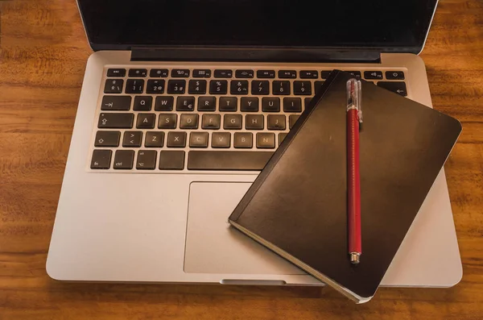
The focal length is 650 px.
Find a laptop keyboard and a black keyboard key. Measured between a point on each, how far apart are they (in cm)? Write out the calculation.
Laptop keyboard: pixel (205, 115), depth ≈ 55.5 cm
Black keyboard key: pixel (227, 160), depth ≈ 53.6 cm
Offset in the image plane ≈ 4.2 cm
Depth offset = 55.5 - 53.6 = 1.9 cm
Straight-line distance = √(offset in the image plane² + depth offset²) = √(4.2² + 1.9²) = 4.6 cm
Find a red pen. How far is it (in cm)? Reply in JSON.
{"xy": [354, 169], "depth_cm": 50.9}
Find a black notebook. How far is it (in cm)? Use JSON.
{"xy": [320, 184], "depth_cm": 51.0}
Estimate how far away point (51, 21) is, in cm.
63.8
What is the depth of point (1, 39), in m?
0.626
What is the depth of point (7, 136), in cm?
56.9
